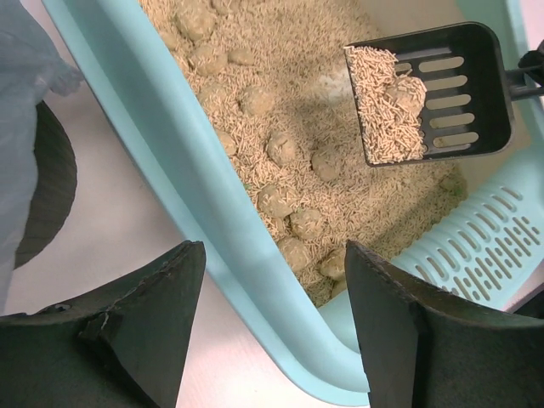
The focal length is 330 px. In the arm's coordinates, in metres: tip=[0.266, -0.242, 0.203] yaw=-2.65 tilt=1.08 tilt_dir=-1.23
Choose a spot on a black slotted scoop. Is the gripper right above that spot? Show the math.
Black slotted scoop: at (467, 114)
Going straight down, the gripper lands at: (248, 252)
Offset right in the image ≈ 0.165 m
Offset up in the image ≈ 0.108 m
Image right, in the arm's axes = (cos(yaw), sin(yaw)) = (cos(-2.65), sin(-2.65)) = (-0.882, -0.472)
Image up, in the arm's axes = (-sin(yaw), cos(yaw)) = (0.472, -0.882)
Move = offset right × image right + offset up × image up = 0.165 × (-0.882, -0.472) + 0.108 × (0.472, -0.882) = (-0.095, -0.173) m
Goal = tip + move = (0.266, -0.242) + (-0.095, -0.173) = (0.171, -0.415) m
Distance to move = √((-0.095)² + (-0.173)²) = 0.197 m
Lined up (within 0.02 m)? 0.197 ≥ 0.02, so no
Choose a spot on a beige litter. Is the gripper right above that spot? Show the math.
Beige litter: at (382, 208)
Going straight down, the gripper lands at: (248, 252)
Offset right in the image ≈ 0.167 m
Offset up in the image ≈ 0.055 m
Image right, in the arm's axes = (cos(yaw), sin(yaw)) = (cos(-2.65), sin(-2.65)) = (-0.882, -0.472)
Image up, in the arm's axes = (-sin(yaw), cos(yaw)) = (0.472, -0.882)
Move = offset right × image right + offset up × image up = 0.167 × (-0.882, -0.472) + 0.055 × (0.472, -0.882) = (-0.121, -0.127) m
Goal = tip + move = (0.266, -0.242) + (-0.121, -0.127) = (0.145, -0.369) m
Distance to move = √((-0.121)² + (-0.127)²) = 0.175 m
Lined up (within 0.02 m)? 0.175 ≥ 0.02, so no
